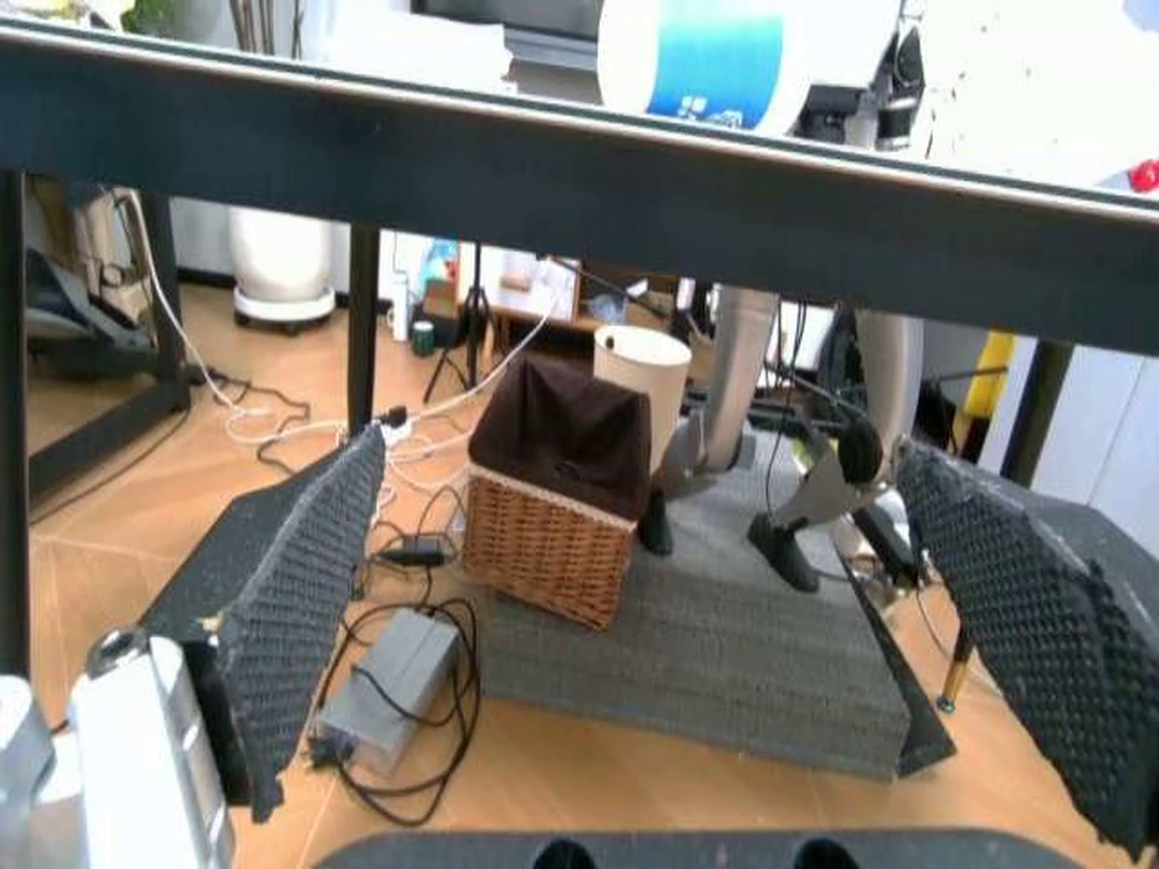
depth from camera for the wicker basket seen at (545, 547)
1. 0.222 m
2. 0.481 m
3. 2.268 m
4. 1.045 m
4.
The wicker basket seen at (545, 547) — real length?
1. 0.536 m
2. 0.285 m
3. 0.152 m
2.
